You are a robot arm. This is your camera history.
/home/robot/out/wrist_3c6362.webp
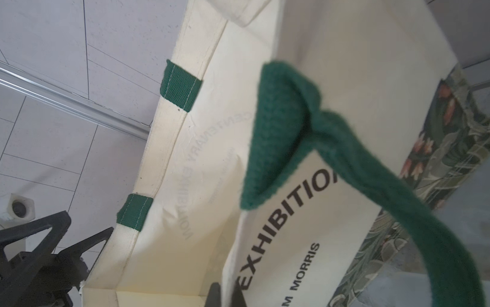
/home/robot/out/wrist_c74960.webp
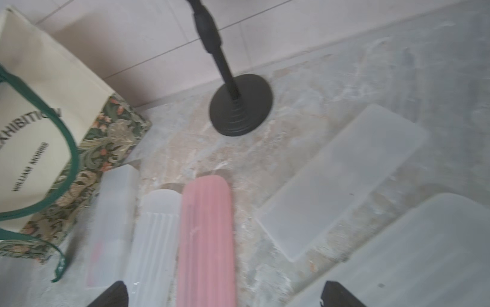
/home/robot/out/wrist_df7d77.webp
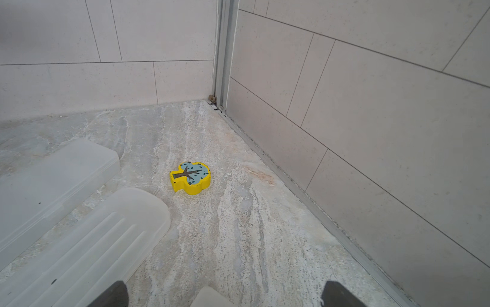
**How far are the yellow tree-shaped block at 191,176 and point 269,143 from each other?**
Around 19.0 cm.

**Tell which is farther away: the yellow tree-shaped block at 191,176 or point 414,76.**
The yellow tree-shaped block at 191,176.

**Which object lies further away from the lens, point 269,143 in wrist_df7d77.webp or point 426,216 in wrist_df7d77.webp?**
Point 269,143 in wrist_df7d77.webp.

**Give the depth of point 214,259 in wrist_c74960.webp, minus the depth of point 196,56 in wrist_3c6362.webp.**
7.3 cm.

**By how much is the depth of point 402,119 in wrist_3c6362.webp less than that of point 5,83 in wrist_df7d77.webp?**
18.0 cm.

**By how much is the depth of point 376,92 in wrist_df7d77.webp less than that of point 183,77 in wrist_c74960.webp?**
17.9 cm.

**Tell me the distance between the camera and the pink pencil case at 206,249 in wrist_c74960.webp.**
Around 26.1 cm.

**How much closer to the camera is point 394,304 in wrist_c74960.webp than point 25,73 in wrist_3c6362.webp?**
19.2 cm.

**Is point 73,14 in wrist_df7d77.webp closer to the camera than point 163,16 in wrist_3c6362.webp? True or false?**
False.

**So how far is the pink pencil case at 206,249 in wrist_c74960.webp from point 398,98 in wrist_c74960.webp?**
Around 32.0 cm.

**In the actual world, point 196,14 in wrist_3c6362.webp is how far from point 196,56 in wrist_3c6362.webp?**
Around 2.8 cm.

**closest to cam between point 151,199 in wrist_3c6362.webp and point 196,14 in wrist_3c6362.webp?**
Point 196,14 in wrist_3c6362.webp.

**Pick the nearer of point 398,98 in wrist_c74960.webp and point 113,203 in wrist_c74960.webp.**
Point 398,98 in wrist_c74960.webp.

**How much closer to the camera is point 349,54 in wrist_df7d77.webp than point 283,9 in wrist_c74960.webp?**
8.3 cm.

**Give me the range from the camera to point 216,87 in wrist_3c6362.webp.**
Around 19.3 cm.

